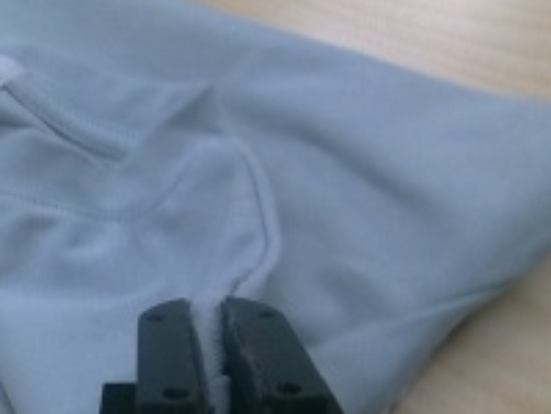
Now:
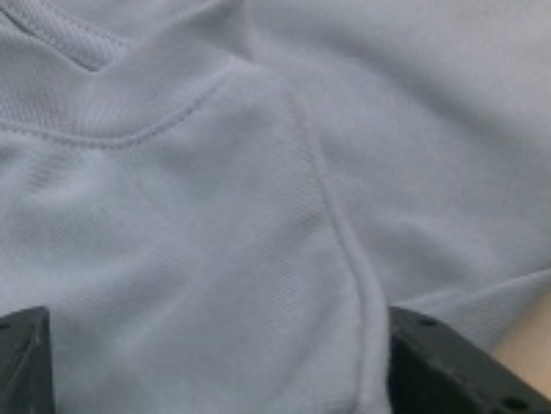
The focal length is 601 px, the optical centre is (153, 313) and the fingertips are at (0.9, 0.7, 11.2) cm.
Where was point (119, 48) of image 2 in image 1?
[133, 140]
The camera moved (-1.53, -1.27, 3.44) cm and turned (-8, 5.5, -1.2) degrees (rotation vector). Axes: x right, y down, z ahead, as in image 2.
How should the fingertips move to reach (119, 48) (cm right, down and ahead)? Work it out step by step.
Same point in image 1: (133, 140)
Lens distortion: small
With the camera's turn undone = (133, 140) rotated by (8, -5.5, 1.2) degrees = (77, 42)
Shift in x = 77 - 119 = -42 px
Pixels from centre = 77 - 153 = -76 px
Depth = (focal length · move right - pixels from centre · move ahead) / shift = (601 · (-1.53) - (-76) · 3.44) / (-42) = (-919.53 - (-261.44)) / (-42) = -658.09 / (-42) = 15.7 cm
Right of the camera = (x - centre x) · depth / focal length = (119 - 153) · 15.7 / 601 = -0.9 cm
Down from the camera = (y - centre y) · depth / focal length = (48 - 313) · 15.7 / 601 = -6.9 cm
Offset = (right, down, depth) - fingertips = (-0.9, -6.9, 15.7) - (0.9, 0.7, 11.2) = (-1.8, -7.6, 4.5) cm
Would the fingertips close on that exact spot? no
